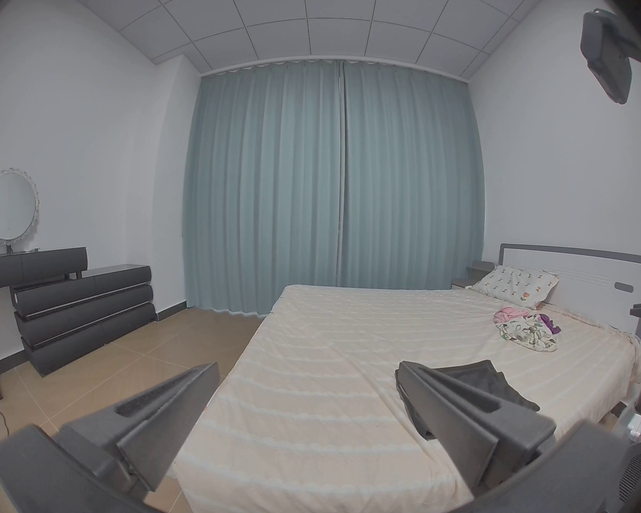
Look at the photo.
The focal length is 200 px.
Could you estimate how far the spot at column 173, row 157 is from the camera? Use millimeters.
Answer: 1631
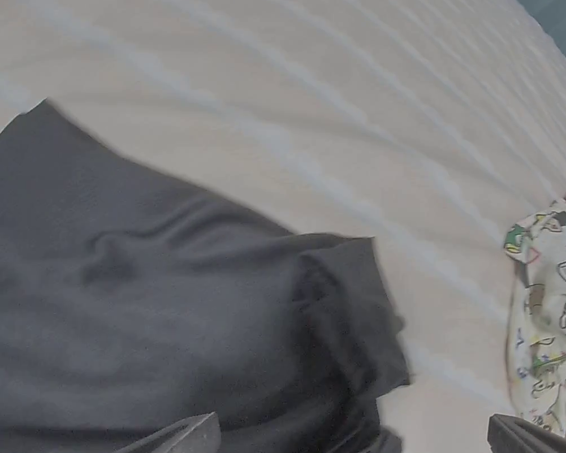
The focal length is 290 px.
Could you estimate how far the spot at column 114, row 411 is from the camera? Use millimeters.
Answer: 120
